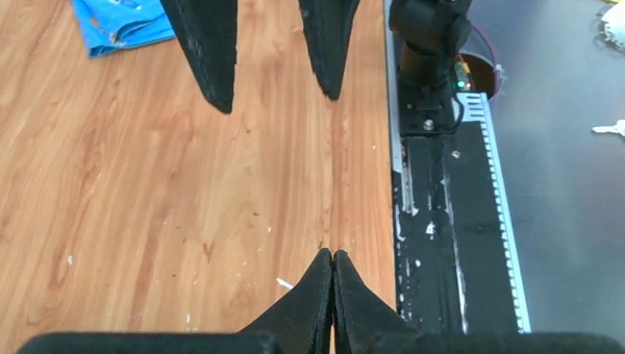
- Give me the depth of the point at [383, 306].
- 9.3 centimetres
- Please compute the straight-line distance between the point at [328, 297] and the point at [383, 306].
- 1.3 centimetres
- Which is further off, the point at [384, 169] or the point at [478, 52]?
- The point at [478, 52]
